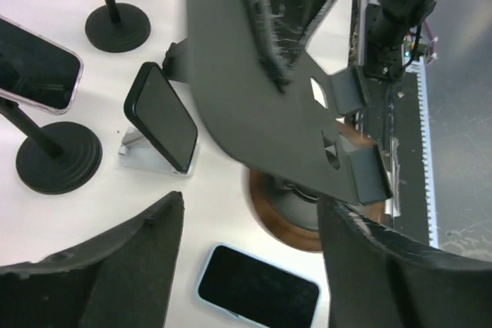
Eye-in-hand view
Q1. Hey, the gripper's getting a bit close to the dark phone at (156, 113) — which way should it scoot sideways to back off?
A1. right

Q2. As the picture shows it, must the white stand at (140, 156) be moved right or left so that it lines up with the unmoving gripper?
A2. right

